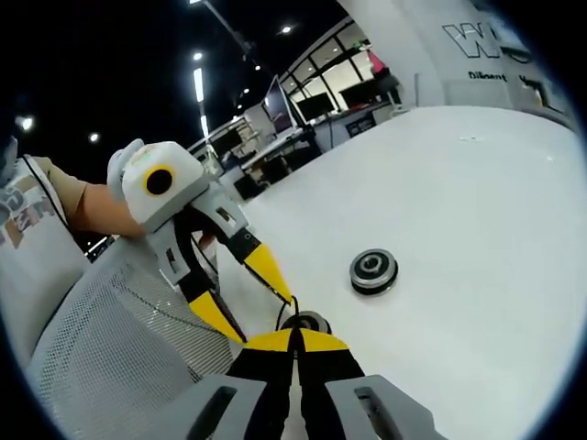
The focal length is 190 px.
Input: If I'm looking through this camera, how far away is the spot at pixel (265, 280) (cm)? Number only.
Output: 13.7
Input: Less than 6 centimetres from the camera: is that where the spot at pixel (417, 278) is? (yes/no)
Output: no
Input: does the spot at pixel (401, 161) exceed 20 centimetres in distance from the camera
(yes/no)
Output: yes
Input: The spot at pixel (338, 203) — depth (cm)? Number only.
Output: 30.9
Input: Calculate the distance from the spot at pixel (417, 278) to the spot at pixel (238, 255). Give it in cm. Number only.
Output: 15.1
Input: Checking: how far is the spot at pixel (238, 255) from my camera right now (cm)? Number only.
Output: 14.1
